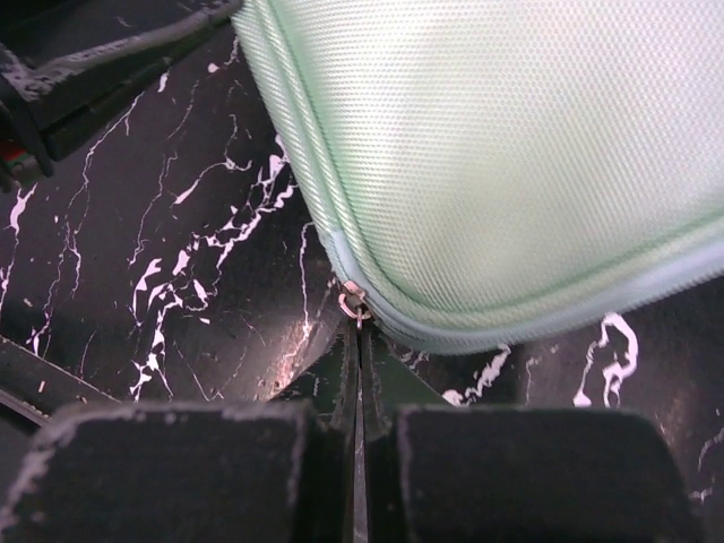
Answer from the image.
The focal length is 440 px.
Q: Would the point at (172, 447) be farther from the viewpoint than the point at (468, 45)?
A: No.
Q: whether the point at (665, 83) is farther from the viewer than the point at (251, 109)
A: No.
Q: what depth is the point at (60, 51) at
A: 4.1 in.
